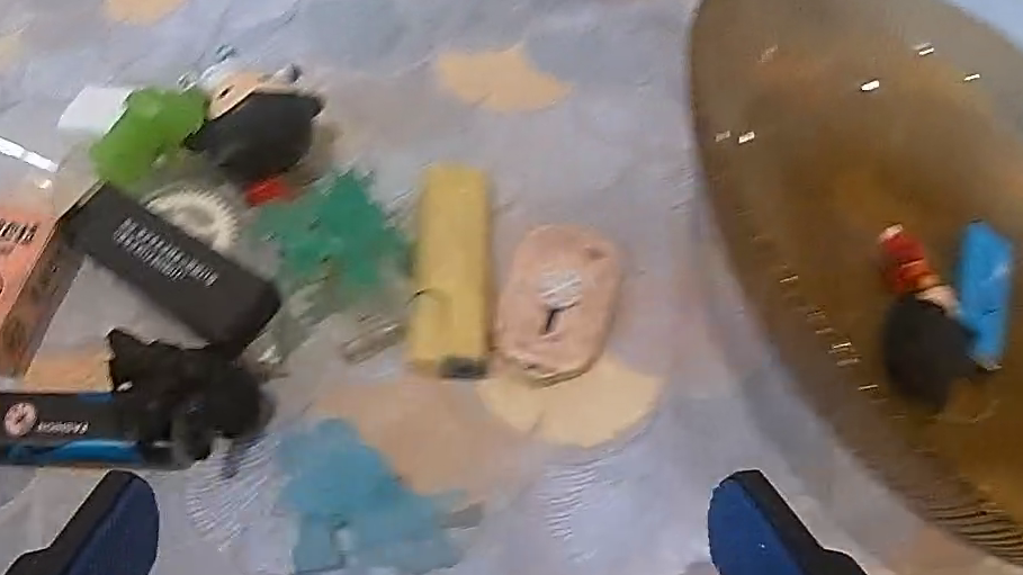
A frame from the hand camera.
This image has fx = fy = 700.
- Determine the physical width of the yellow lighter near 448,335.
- 0.9 inches
